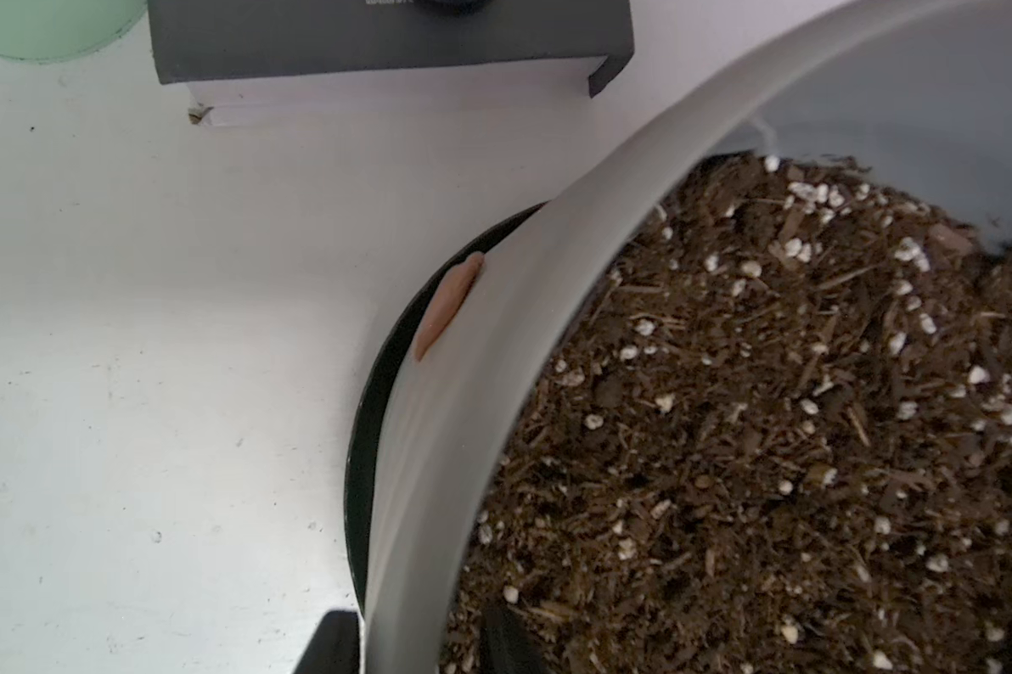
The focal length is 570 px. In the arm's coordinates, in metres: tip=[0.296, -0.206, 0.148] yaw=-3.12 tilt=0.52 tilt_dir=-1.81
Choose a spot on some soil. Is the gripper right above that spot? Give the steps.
Soil: at (803, 450)
Going straight down, the gripper lands at: (375, 458)
Gap right in the image ~ 0.097 m
Gap up in the image ~ 0.020 m
Image right, in the arm's axes = (cos(yaw), sin(yaw)) = (cos(-3.12), sin(-3.12)) = (-1.000, -0.022)
Image up, in the arm's axes = (-sin(yaw), cos(yaw)) = (0.022, -1.000)
Move = gap right * image right + gap up * image up = 0.097 * (-1.000, -0.022) + 0.020 * (0.022, -1.000) = (-0.097, -0.022) m
New position = tip + move = (0.296, -0.206) + (-0.097, -0.022) = (0.199, -0.228) m
Distance to move = sqrt((-0.097)**2 + (-0.022)**2) = 0.099 m
Lined up (within 0.02 m)? 0.099 >= 0.02, so no
